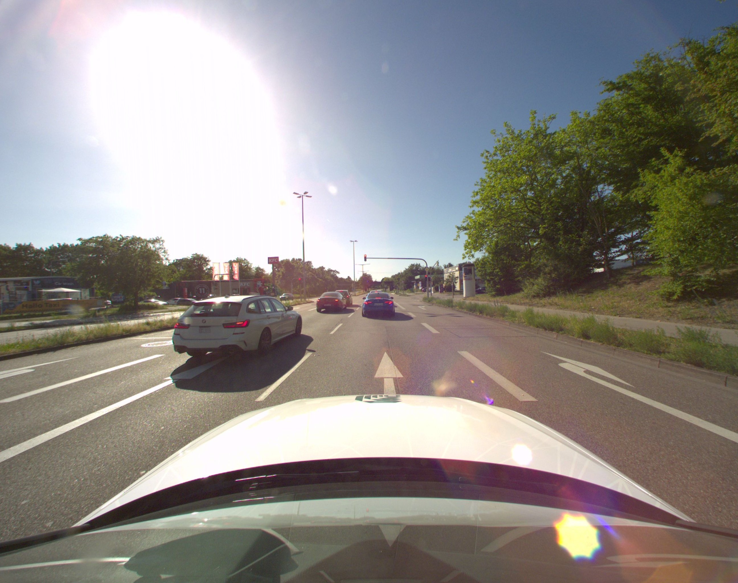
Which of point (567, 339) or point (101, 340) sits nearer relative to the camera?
point (567, 339)

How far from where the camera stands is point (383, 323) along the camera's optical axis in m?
12.7

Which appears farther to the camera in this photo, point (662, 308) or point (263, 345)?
point (662, 308)

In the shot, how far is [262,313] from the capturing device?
6852 mm

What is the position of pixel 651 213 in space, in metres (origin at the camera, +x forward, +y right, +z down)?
(9.70, 9.76, -2.66)

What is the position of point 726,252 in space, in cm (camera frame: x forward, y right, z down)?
(899, 1149, -121)

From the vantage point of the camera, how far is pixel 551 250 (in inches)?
759

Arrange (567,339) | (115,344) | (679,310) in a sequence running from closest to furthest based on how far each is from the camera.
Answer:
1. (567,339)
2. (115,344)
3. (679,310)

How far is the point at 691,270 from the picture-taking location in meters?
10.7

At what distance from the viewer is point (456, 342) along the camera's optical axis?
7.93m

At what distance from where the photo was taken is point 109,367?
5.88 meters

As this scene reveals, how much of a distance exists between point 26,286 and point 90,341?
131 feet

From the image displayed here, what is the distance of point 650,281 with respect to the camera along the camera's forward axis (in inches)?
518

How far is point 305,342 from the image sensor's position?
8.25m

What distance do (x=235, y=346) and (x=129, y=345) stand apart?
536 centimetres

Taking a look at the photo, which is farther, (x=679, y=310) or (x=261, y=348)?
(x=679, y=310)

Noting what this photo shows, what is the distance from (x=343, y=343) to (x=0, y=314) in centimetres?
4149

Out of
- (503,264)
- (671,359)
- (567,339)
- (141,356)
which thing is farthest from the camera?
(503,264)

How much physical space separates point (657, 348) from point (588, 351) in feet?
3.93

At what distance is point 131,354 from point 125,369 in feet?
6.25

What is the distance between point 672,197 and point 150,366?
16270mm

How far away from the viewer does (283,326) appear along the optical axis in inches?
316

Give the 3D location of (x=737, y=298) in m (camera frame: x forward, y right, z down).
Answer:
(8.91, 11.71, 0.27)
